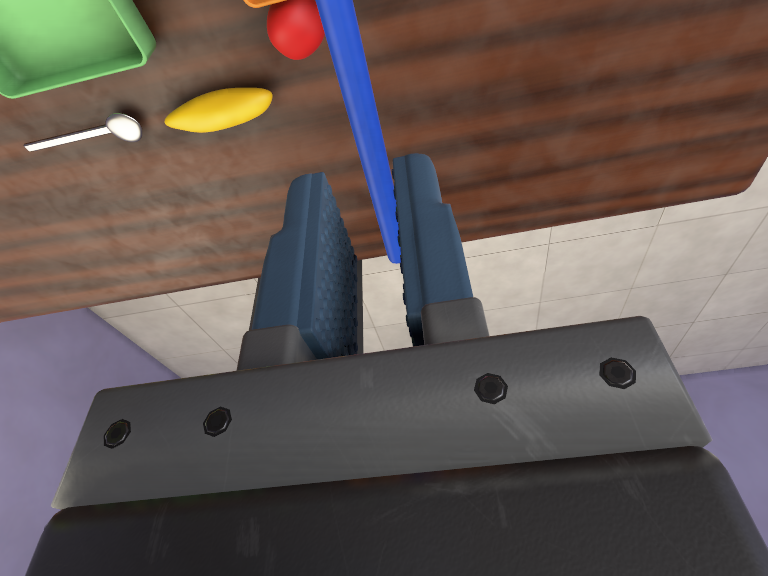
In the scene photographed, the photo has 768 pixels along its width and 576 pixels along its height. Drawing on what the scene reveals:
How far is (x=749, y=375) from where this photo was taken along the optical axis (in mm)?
2726

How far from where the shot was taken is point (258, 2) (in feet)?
1.122

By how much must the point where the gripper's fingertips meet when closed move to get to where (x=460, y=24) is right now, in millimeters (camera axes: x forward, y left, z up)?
(262, -74, 221)

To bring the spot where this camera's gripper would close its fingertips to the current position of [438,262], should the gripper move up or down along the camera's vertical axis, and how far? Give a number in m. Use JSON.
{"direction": "down", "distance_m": 0.017}

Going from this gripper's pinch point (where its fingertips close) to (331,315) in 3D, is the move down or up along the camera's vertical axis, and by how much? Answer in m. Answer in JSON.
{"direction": "down", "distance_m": 0.029}

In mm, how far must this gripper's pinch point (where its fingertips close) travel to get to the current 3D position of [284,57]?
354

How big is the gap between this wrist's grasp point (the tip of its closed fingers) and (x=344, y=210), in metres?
0.442

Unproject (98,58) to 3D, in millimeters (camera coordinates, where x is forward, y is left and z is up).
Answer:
(396, 268, 215)

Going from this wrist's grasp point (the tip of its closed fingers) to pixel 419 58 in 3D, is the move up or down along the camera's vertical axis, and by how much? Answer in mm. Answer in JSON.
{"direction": "up", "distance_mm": 202}

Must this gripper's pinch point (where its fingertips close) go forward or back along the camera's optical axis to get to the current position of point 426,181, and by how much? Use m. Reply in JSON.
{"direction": "back", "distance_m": 0.025}

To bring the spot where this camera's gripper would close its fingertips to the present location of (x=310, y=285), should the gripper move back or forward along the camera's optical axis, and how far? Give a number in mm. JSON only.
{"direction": "back", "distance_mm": 38}

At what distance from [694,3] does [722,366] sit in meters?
3.126

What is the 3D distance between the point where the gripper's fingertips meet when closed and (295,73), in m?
0.357

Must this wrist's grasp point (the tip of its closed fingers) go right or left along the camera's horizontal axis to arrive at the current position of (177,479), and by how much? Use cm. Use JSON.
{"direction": "left", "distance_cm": 2.7}

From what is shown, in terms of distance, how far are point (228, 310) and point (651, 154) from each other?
186.6cm

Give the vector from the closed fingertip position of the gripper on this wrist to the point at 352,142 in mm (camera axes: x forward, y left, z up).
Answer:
(353, 32, 143)

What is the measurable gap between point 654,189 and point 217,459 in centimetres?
64.2

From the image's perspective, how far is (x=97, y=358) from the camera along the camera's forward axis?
1962 mm

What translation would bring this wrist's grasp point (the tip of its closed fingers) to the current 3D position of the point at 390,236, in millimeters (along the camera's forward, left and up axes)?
(56, -6, 0)

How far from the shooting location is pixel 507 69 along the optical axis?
1.395 feet
